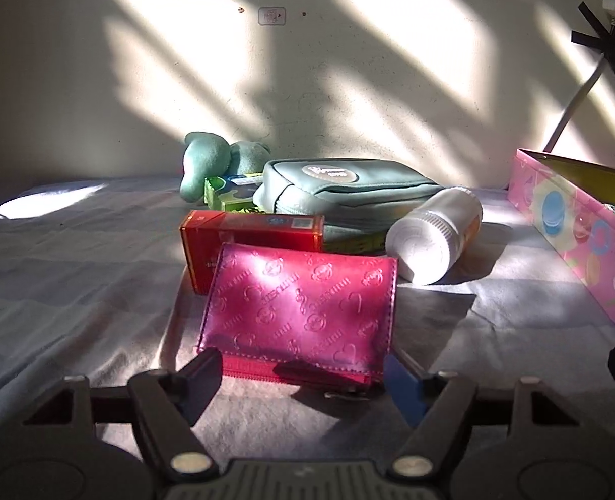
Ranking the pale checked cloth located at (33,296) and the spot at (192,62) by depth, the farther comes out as the spot at (192,62).
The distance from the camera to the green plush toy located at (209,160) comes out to 382 mm.
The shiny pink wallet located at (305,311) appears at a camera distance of 187 mm.
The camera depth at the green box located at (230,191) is 350 mm.
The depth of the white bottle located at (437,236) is 243 mm.
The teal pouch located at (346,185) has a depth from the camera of 286 mm.
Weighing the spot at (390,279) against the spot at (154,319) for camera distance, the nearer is the spot at (390,279).
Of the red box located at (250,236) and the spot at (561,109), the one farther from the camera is the spot at (561,109).
